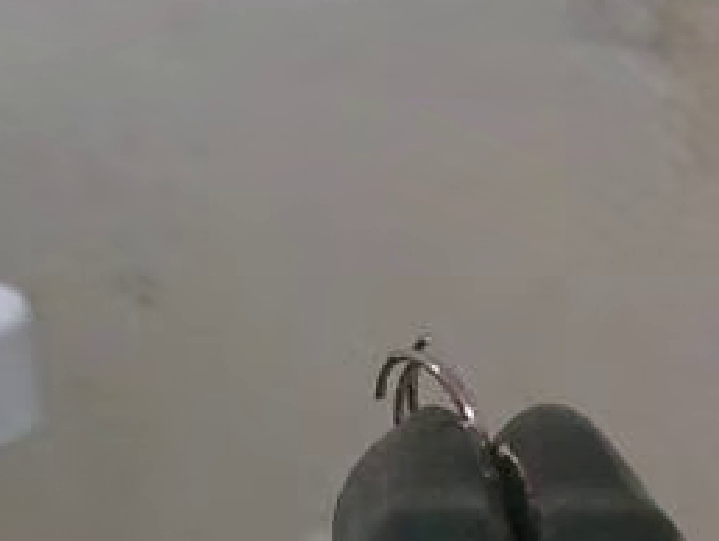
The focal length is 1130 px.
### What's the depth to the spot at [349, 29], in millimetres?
355 millimetres

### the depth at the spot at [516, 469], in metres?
0.083 metres

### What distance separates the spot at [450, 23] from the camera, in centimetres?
33.4 centimetres

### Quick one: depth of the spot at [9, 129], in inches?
18.5 inches

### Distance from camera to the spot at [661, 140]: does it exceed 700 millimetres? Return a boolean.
false

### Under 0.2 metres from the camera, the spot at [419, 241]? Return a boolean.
false

